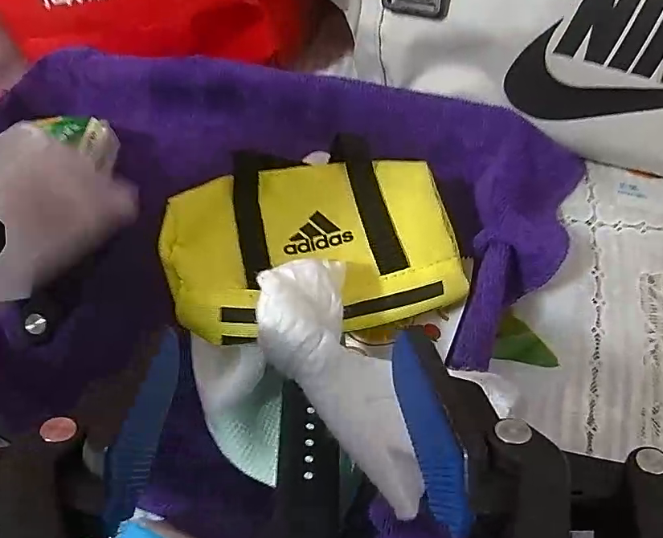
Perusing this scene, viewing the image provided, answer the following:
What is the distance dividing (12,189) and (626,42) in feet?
0.957

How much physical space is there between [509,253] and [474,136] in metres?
0.065

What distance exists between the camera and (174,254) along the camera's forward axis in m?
0.165

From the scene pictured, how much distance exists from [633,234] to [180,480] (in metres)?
0.229

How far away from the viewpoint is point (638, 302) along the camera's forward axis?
0.641 ft

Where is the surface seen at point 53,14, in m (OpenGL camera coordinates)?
(-0.190, 0.172, -0.266)

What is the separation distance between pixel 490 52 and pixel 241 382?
17.5 centimetres

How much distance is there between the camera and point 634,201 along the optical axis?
0.220 m

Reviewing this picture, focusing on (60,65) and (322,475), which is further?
(60,65)

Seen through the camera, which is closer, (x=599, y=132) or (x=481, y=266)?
(x=481, y=266)

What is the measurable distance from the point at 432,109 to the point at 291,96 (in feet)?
0.246

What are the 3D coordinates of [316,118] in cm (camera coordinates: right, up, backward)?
(-0.7, 7.7, -24.5)

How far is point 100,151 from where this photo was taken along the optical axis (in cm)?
25.1

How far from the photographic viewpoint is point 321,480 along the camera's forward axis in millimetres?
153

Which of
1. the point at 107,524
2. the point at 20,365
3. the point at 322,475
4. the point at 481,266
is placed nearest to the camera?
the point at 107,524

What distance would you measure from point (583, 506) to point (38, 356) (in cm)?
22.9

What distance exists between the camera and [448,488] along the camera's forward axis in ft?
0.265

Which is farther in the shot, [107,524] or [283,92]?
[283,92]

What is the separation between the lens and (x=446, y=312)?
18.3 centimetres

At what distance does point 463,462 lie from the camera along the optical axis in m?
0.077

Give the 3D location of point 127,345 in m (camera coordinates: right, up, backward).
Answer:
(-0.092, -0.037, -0.210)

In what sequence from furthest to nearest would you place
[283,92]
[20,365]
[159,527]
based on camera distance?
[283,92] > [20,365] > [159,527]

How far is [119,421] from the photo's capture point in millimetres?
78
